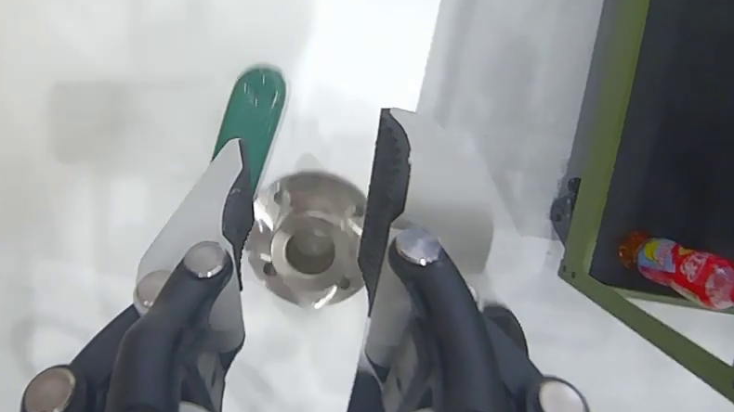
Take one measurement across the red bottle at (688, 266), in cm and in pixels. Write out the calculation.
Physical size ≈ 6.0 cm
Endpoints: (679, 294), (694, 249)
Size in the image = √((694 - 679)² + (294 - 249)²) = 47 px
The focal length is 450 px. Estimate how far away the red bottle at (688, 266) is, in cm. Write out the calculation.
Distance from the camera = focal length × physical size / size in the image = 450 × 6.0 / 47 = 57.4 cm
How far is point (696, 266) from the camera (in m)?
0.52
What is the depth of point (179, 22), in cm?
18.2
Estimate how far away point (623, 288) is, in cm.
64.4
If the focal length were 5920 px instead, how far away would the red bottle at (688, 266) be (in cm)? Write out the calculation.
Distance from the camera = focal length × physical size / size in the image = 5920 × 6.0 / 47 = 755.7 cm
